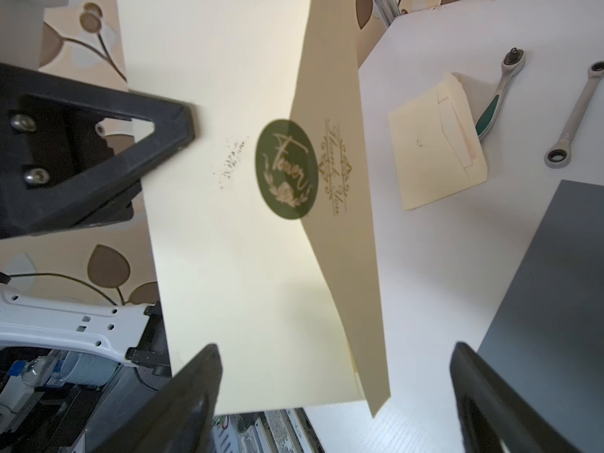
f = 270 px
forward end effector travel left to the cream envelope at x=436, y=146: 13 in
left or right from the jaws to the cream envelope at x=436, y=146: Right
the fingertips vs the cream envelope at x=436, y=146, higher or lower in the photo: Lower
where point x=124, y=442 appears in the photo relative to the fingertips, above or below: Below
